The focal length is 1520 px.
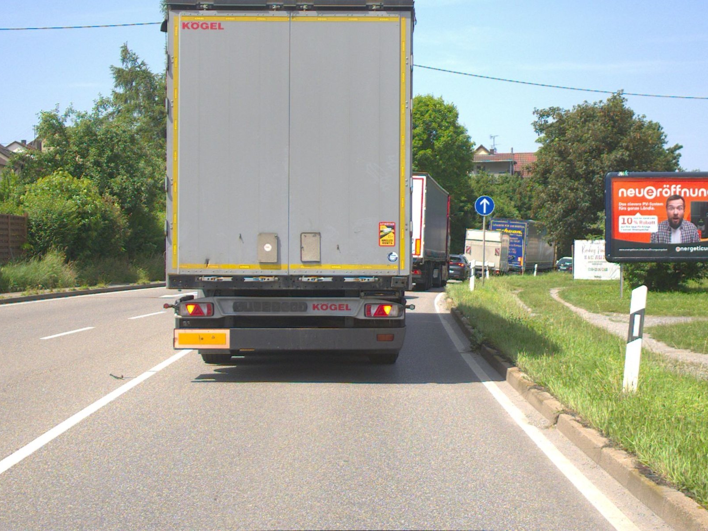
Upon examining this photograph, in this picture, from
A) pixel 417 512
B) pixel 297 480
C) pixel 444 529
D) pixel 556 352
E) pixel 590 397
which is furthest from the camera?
pixel 556 352

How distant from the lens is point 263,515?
831 centimetres

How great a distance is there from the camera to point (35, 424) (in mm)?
12261

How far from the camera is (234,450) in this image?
10819 mm

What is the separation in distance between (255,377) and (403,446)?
17.1 ft

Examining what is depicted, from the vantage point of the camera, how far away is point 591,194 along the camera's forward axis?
70431mm

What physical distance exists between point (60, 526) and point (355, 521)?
1.55 metres

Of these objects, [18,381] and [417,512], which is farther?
[18,381]

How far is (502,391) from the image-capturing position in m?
15.2

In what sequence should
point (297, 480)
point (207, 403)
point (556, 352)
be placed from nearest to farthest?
point (297, 480) < point (207, 403) < point (556, 352)

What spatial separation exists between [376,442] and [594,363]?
184 inches

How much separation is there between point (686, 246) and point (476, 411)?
3600 centimetres

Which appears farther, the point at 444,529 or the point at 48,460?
the point at 48,460

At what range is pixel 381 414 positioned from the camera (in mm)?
13200

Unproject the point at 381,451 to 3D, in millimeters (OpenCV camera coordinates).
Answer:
(195, 1322, 10845)

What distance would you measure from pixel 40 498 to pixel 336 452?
2.53 meters

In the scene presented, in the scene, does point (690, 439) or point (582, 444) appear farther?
point (582, 444)

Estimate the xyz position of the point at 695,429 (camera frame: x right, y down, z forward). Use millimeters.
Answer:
(2309, 1102, 10231)

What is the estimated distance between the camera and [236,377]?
52.0ft

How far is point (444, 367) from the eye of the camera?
18.0m

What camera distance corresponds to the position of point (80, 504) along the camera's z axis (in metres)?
8.54

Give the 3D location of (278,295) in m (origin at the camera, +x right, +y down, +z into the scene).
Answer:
(-0.94, 0.37, 19.00)

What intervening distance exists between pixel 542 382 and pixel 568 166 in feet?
190
